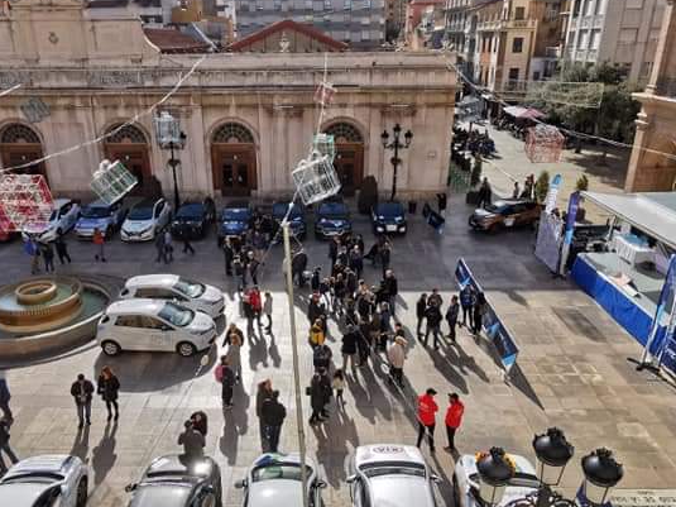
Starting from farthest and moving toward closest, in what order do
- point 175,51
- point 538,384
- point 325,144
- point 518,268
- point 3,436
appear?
point 175,51
point 518,268
point 325,144
point 538,384
point 3,436

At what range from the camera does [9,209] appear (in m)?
16.5

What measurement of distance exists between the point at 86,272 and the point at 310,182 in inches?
562

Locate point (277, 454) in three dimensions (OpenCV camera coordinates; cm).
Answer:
(-115, 376, 1023)

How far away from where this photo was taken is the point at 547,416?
510 inches

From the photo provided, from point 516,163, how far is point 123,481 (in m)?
34.0

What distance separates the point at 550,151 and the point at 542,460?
67.4 feet

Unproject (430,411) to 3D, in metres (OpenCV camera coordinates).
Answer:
(1.84, 3.21, 11.27)

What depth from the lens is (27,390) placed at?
1359cm

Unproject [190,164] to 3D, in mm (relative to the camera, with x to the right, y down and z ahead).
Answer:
(-7331, -4325, 27314)

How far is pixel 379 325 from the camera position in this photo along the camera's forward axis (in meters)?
15.3

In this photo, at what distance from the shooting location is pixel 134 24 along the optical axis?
1009 inches

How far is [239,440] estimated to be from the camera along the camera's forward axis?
11997 mm

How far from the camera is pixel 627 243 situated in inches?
781

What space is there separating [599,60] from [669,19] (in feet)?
83.2

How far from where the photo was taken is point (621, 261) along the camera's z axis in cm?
1953

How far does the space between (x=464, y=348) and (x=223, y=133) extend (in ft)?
55.8

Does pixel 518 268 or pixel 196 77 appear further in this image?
pixel 196 77

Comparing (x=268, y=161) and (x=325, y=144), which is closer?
(x=325, y=144)

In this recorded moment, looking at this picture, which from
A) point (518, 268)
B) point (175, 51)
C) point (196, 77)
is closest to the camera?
point (518, 268)

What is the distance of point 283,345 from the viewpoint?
15.7 metres

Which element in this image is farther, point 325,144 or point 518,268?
point 518,268

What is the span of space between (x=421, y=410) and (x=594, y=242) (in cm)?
1376
